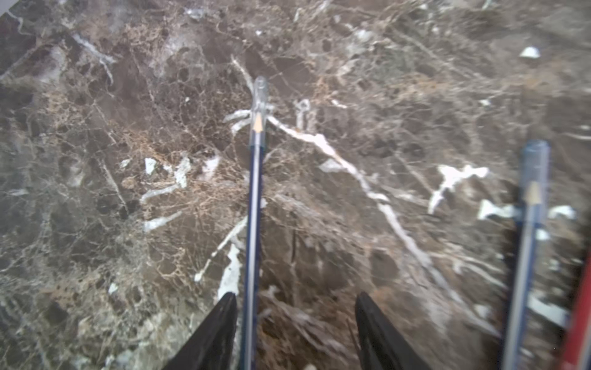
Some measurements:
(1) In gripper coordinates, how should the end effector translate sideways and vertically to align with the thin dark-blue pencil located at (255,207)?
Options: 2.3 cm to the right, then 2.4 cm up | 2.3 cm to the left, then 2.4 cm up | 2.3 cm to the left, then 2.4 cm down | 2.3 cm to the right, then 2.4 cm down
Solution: 2.3 cm to the left, then 2.4 cm up
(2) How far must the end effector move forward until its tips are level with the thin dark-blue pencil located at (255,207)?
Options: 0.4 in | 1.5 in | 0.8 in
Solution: 1.5 in
